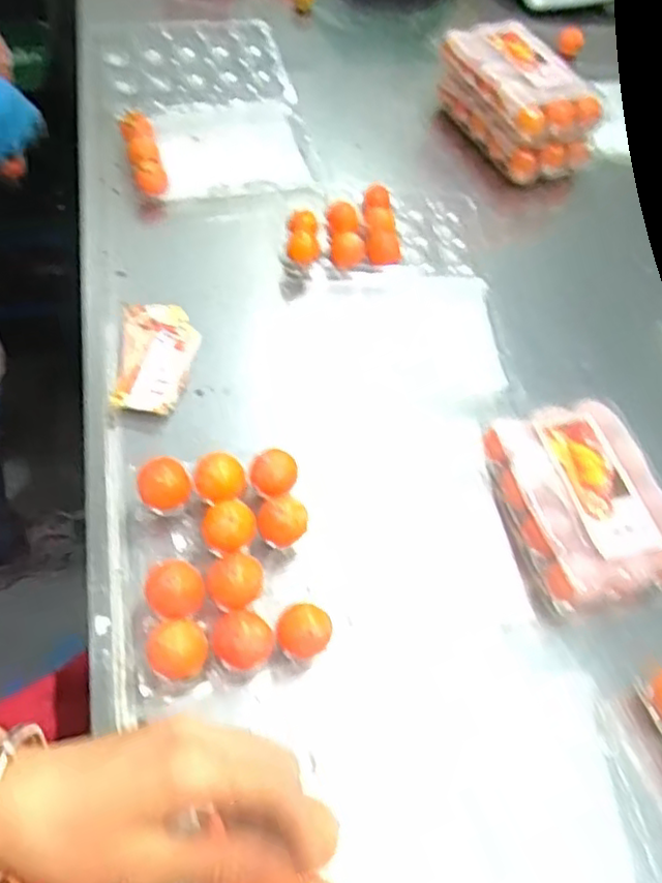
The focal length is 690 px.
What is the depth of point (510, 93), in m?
0.88
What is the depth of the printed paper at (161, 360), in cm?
67.7
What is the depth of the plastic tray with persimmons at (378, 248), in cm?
79.6
